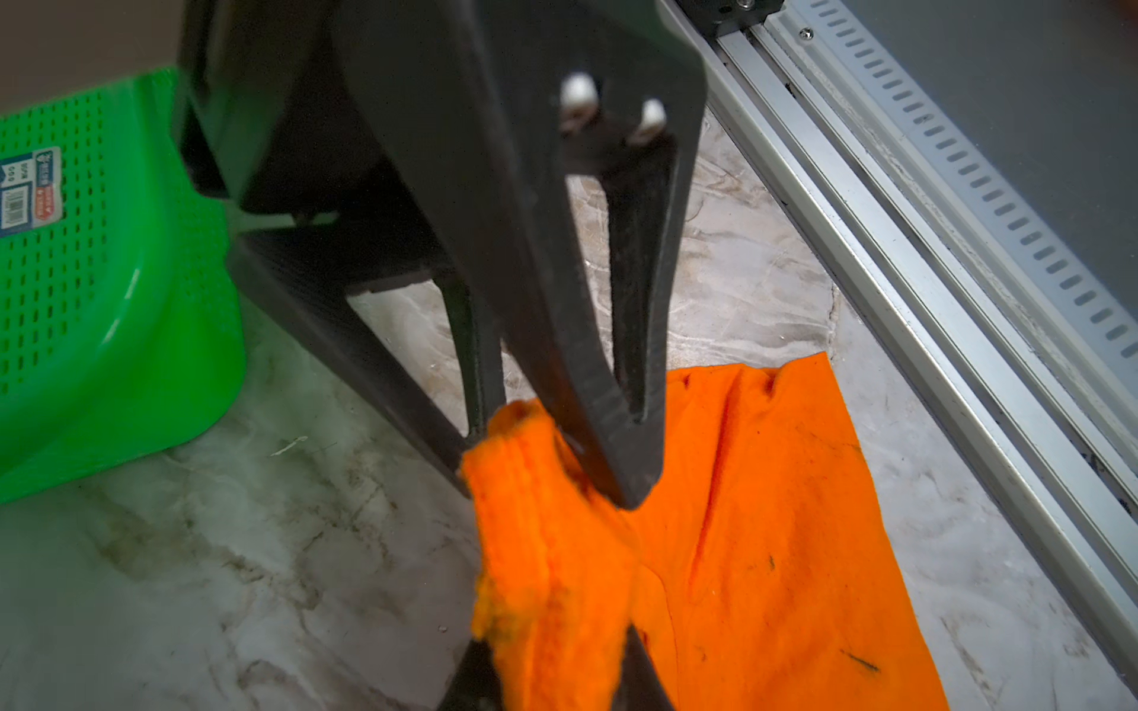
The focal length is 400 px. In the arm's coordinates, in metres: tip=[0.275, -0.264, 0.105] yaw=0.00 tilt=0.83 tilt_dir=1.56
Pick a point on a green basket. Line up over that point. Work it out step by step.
Green basket: at (93, 309)
Spot straight below the gripper: (563, 591)
Offset right in the picture: about -0.140 m
Offset up in the picture: about 0.072 m
Picture right, in the arm's axes = (cos(yaw), sin(yaw)) = (cos(0.00), sin(0.00)) = (1.000, 0.000)
Picture up, in the arm's axes = (-sin(yaw), cos(yaw)) = (0.000, 1.000)
Move = offset right * picture right + offset up * picture up = -0.140 * (1.000, 0.000) + 0.072 * (0.000, 1.000) = (-0.140, 0.072) m
Goal = tip + move = (0.275, -0.264) + (-0.140, 0.072) = (0.135, -0.192) m
Length of the move = sqrt((-0.140)^2 + 0.072^2) = 0.157 m
Lined up to begin with (within 0.02 m)? 0.157 >= 0.02, so no
